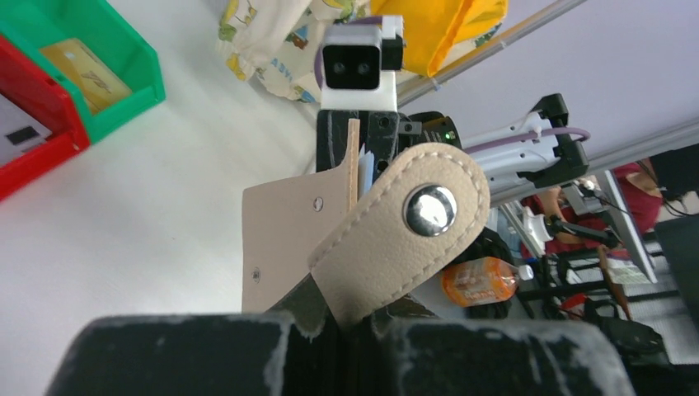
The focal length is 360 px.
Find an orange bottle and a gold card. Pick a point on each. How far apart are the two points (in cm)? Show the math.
Orange bottle: at (479, 280), depth ≈ 81.5 cm
Gold card: at (71, 57), depth ≈ 43.0 cm
Offset in the image plane ≈ 72.6 cm
Depth offset = 81.5 − 43.0 = 38.5 cm
Straight-line distance = √(offset in the image plane² + depth offset²) = √(72.6² + 38.5²) = 82.2 cm
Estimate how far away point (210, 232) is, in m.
0.492
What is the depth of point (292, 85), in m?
0.584
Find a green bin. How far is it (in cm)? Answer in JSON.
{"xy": [39, 22], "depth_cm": 42.0}
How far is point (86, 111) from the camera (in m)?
0.372
